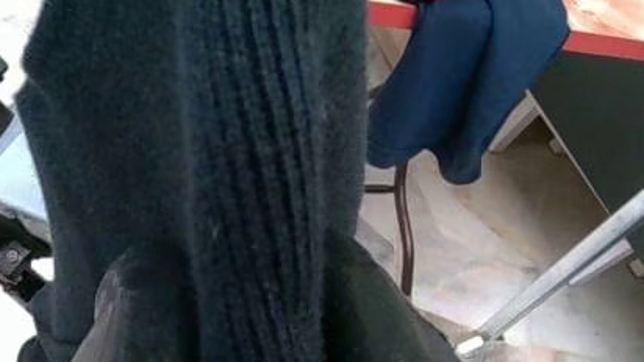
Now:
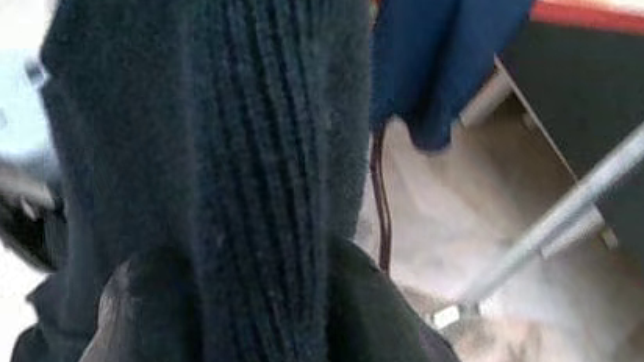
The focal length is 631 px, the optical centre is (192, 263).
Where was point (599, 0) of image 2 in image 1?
[632, 31]
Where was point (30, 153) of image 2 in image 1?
hidden
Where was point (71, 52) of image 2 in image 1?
on the gripper
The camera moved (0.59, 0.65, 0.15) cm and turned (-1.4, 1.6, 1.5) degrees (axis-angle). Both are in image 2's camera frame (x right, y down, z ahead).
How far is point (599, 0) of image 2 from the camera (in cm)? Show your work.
In image 1: (632, 31)
Lens distortion: small
Corrected for the turn = (632, 31) rotated by (1.4, -1.6, -1.5) degrees = (604, 7)
Shift in y = 7 − 0 = 7 px, too small to triangulate
Depth ≈ 56.4 cm
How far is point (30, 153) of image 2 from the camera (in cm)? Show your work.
In image 1: hidden, so can't triangulate
Depth ≈ 19.4 cm
